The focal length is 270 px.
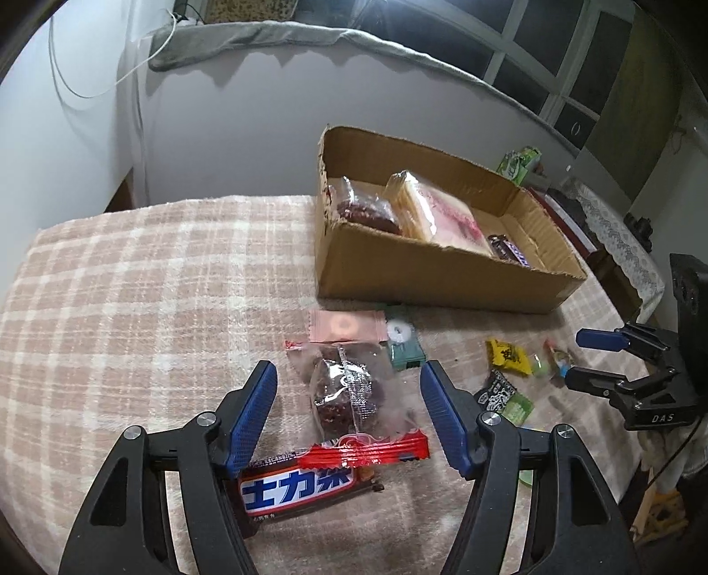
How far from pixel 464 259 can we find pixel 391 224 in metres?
0.06

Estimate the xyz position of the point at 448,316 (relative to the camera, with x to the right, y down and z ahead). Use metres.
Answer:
(0.076, 0.016, 0.200)

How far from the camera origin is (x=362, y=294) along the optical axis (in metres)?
0.18

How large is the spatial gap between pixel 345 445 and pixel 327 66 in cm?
64.8

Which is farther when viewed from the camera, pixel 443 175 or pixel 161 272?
pixel 443 175

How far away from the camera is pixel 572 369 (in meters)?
0.15

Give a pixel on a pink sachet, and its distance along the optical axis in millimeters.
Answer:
[345,325], 169 millimeters

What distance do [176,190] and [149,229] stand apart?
506 millimetres

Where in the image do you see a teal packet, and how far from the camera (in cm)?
(403, 345), 16.9 cm

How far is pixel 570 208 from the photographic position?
0.83m

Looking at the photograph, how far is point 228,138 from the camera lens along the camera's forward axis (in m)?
0.50

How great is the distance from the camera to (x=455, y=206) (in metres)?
0.23

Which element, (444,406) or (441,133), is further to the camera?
(441,133)

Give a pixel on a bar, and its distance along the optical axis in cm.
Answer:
(301, 491), 9.3 cm

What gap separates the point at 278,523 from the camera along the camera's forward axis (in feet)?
0.30

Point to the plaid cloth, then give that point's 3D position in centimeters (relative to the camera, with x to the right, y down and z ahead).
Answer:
(133, 288), at (-15.1, -0.5, 14.7)

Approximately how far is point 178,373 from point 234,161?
58.7 cm

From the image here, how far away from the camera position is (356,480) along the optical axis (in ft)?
0.33

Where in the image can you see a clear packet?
(350,389)

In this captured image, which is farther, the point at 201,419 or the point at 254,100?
the point at 254,100

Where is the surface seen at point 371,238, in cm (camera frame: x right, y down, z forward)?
(1.2, -2.8, 13.6)

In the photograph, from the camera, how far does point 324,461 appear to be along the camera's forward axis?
0.307 feet
